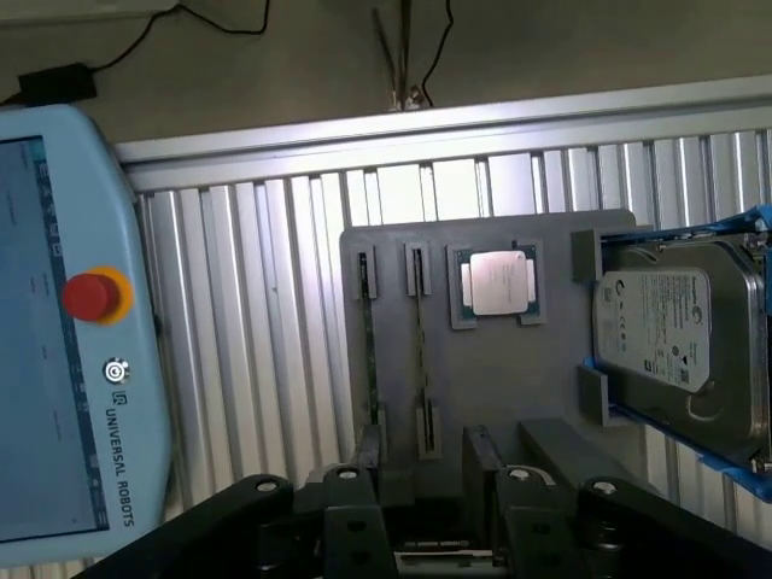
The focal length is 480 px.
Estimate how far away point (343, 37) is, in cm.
114.3
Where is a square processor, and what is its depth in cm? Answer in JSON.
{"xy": [501, 280], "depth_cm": 31.7}
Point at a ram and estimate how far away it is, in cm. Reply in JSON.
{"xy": [420, 344], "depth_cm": 33.1}
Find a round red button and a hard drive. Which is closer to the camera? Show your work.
Round red button: at (93, 296), depth ≈ 28.0 cm
Hard drive: at (676, 332), depth ≈ 23.4 cm
Compare the depths: 23.4 < 28.0
Closer: hard drive
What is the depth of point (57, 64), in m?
1.162
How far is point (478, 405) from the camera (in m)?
0.335
